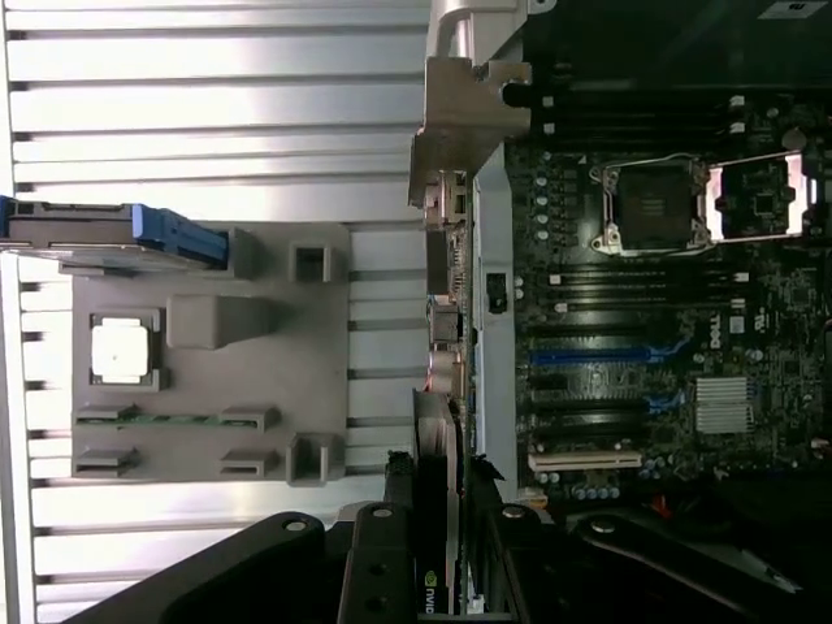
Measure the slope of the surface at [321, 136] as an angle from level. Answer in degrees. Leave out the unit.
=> 0
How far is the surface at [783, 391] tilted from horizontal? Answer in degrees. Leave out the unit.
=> 1
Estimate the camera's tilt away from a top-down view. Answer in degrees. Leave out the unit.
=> 2
